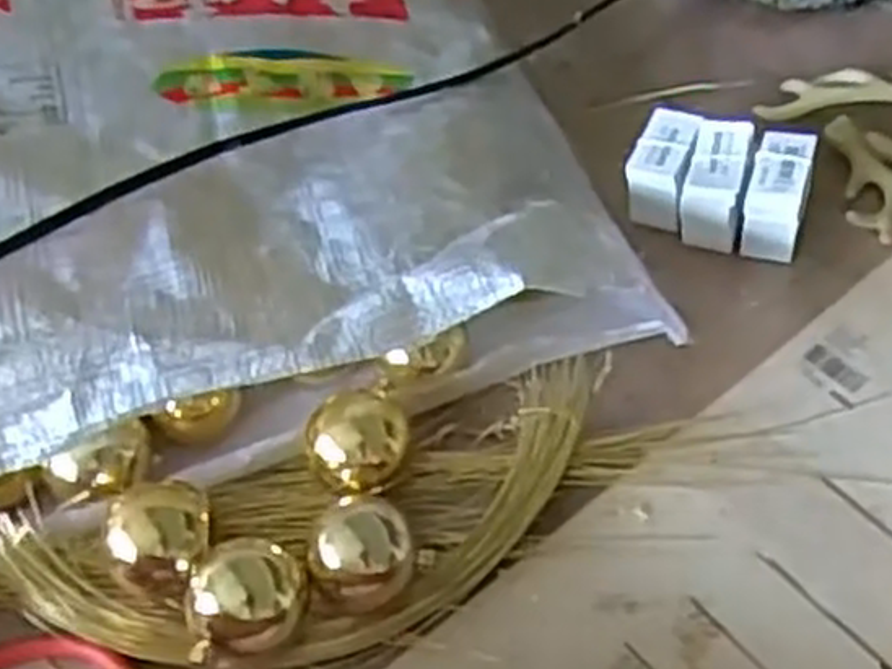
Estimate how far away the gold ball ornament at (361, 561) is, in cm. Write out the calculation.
Opposite edges: (361, 495), (361, 612)
Actual size ≈ 3.9 cm
Size in the image = 612 - 495 = 117 px
Focal length ≈ 1170 px
Distance from the camera = focal length × actual size / size in the image = 1170 × 3.9 / 117 = 39.0 cm
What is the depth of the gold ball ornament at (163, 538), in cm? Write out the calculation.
Opposite edges: (166, 480), (167, 597)
Actual size ≈ 3.9 cm
Size in the image = √((167 - 166)² + (597 - 480)²) = 117 px
Distance from the camera = focal length × actual size / size in the image = 1170 × 3.9 / 117 = 39.0 cm
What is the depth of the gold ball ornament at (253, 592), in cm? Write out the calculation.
Opposite edges: (246, 538), (246, 655)
Actual size ≈ 3.8 cm
Size in the image = 655 - 538 = 117 px
Distance from the camera = focal length × actual size / size in the image = 1170 × 3.8 / 117 = 38.0 cm
